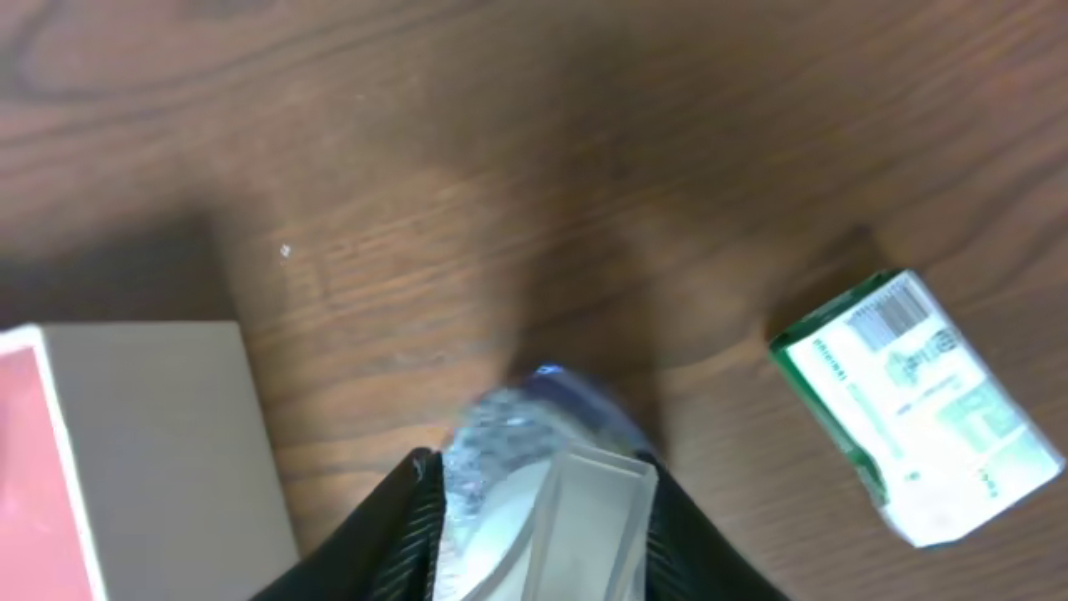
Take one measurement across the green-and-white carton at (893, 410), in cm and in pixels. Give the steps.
True span ≈ 5.7 cm
Endpoints: (839, 448), (977, 353)
Span in the image = sqrt((977 - 839)^2 + (448 - 353)^2) = 168 px
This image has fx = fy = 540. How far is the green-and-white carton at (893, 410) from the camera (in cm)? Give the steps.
Depth = focal length * true span / span in the image = 540 * 5.7 / 168 = 18.3 cm
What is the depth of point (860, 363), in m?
0.194
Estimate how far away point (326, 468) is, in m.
0.241
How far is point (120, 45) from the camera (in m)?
0.259
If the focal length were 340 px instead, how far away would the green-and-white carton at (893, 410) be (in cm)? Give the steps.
Depth = focal length * true span / span in the image = 340 * 5.7 / 168 = 11.5 cm
